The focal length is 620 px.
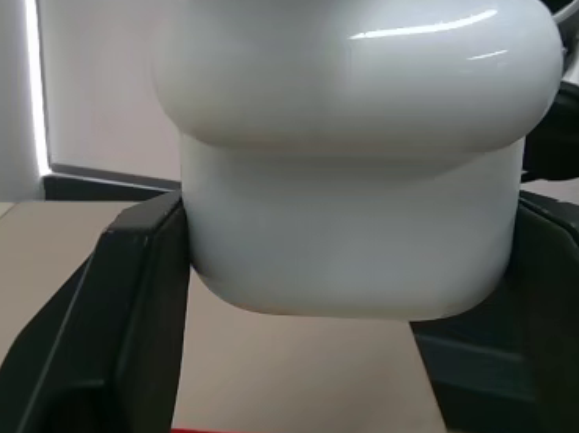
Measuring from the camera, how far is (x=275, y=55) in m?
0.074

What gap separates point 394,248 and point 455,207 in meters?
0.010

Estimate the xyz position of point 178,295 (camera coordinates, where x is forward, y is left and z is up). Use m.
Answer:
(0.090, 0.016, -0.011)

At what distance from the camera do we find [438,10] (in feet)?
0.242

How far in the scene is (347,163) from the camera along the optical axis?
8.3 centimetres

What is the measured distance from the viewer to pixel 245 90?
0.075 m

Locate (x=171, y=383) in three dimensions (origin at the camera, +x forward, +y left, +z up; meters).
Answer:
(0.083, 0.016, -0.022)

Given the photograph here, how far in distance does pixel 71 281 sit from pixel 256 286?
2.9 centimetres

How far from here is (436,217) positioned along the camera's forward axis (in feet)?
0.280

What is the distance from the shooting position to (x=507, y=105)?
0.073 m

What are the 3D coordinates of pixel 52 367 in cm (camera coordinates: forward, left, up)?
(6.3, 2.4, -1.5)

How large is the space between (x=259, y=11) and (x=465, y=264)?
4.5 cm

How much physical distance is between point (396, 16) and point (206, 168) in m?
0.033

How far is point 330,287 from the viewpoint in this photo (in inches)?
3.61

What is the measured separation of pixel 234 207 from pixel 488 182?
0.116 feet

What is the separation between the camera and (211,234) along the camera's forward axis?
0.091 m

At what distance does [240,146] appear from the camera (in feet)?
0.267

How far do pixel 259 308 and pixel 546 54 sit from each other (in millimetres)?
54
